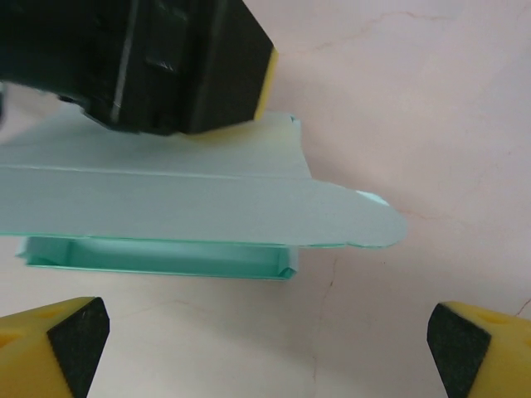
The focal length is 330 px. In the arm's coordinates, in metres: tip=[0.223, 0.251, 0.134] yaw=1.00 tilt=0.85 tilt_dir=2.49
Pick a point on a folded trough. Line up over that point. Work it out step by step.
Folded trough: pixel (166, 259)
Going straight down, the gripper lands at: (250, 323)
Gap right in the picture ~ -0.055 m
Gap up in the picture ~ 0.038 m
Picture right, in the arm's axes = (cos(yaw), sin(yaw)) = (cos(1.00), sin(1.00)) = (0.540, 0.841)
Picture up, in the arm's axes = (-sin(yaw), cos(yaw)) = (-0.841, 0.540)
Move = gap right * picture right + gap up * picture up = -0.055 * (0.540, 0.841) + 0.038 * (-0.841, 0.540) = (-0.062, -0.026) m
Goal = tip + move = (0.223, 0.251) + (-0.062, -0.026) = (0.161, 0.225) m
Length of the move = sqrt((-0.062)**2 + (-0.026)**2) = 0.067 m
Lined up before moving (within 0.02 m)? 0.067 >= 0.02, so no
